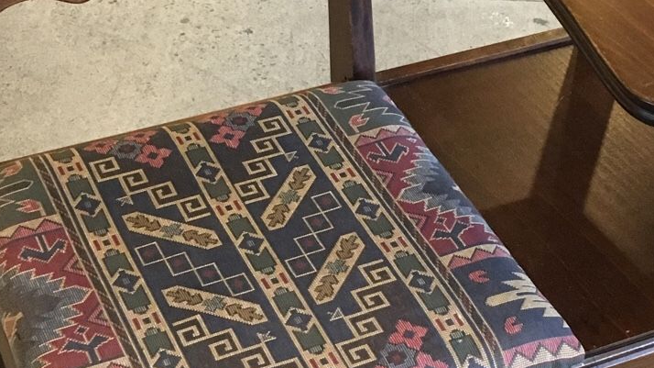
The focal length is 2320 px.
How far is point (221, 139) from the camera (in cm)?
185.4
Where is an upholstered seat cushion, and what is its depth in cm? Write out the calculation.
Pixel: (247, 293)
Endpoints: (0, 314), (522, 272)
Size in pixels = sqrt((522 - 0)^2 + (314 - 272)^2) = 524 px
Physical size: about 38.9 cm
Depth = focal length * physical size / size in pixels = 2320 * 38.9 / 524 = 172.2 cm
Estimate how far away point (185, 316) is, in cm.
169.4
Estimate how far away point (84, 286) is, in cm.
171.4
